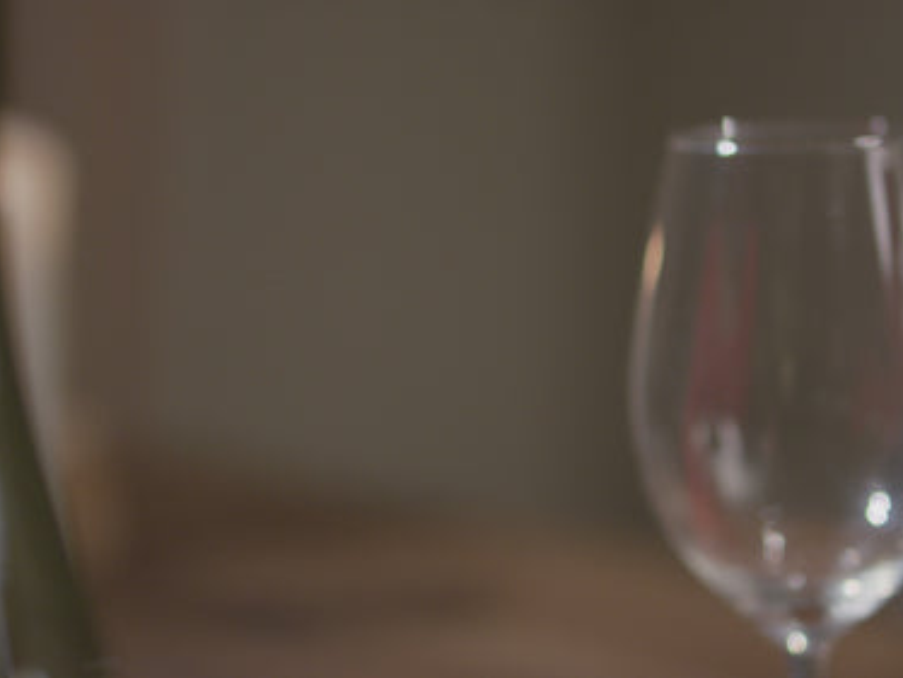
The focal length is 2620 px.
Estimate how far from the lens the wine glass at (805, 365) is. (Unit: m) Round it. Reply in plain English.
Its depth is about 0.59 meters.
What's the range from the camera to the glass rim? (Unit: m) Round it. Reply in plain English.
Close to 0.58 meters.
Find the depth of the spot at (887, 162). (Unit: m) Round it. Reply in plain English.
The depth is 0.57 meters.
